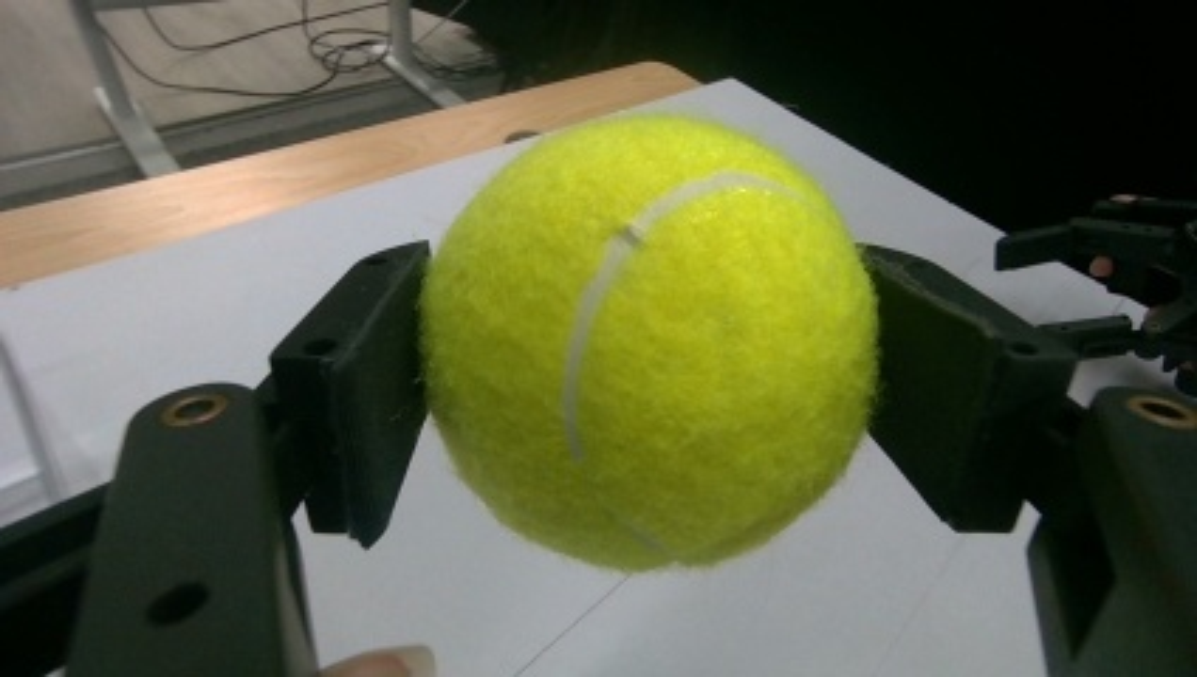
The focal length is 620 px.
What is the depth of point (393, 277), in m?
0.093
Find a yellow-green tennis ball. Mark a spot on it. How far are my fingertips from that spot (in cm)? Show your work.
Where the fingertips would meet: at (625, 312), depth ≈ 10.8 cm
Yellow-green tennis ball: at (650, 306), depth ≈ 7.6 cm
Ahead = object depth - fingertip depth = 7.6 - 10.8 = -3.2 cm
Right of the fingertips ≈ 0.2 cm
Down from the fingertips ≈ 0.1 cm
Total distance = √(ahead² + right² + down²) = √((-3.2)² + 0.2² + 0.1²) = 3.2 cm
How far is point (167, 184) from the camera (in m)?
0.412
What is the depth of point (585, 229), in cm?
7.8
